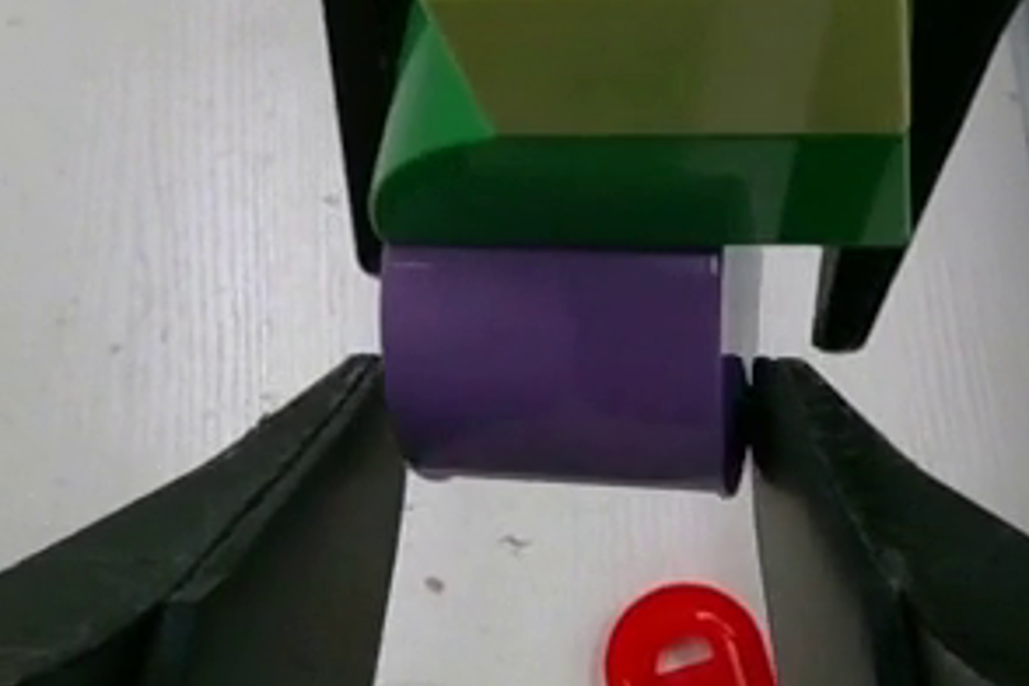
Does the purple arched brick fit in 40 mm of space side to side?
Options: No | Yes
Yes

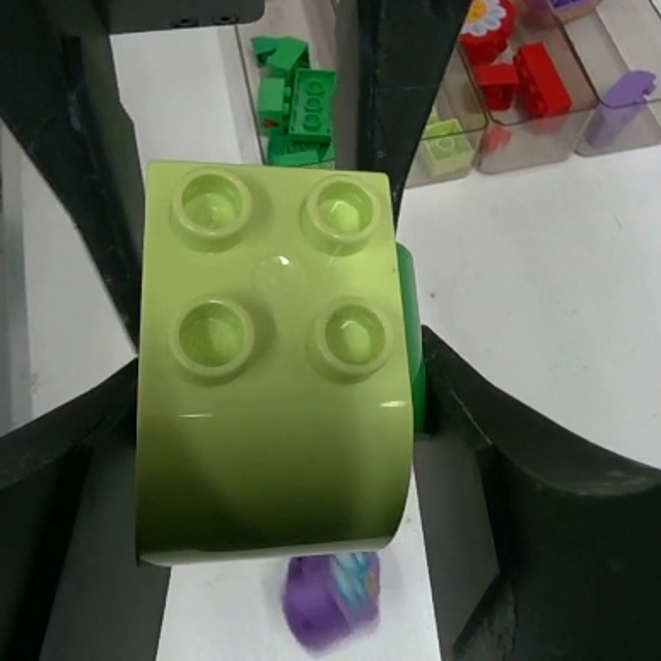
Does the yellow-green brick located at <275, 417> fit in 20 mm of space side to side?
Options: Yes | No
No

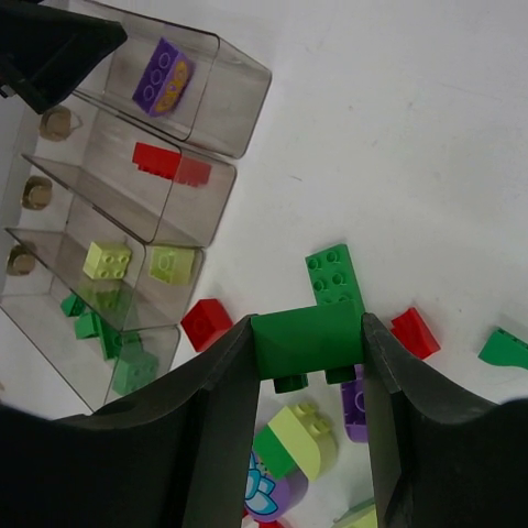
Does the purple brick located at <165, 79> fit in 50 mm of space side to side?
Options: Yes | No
Yes

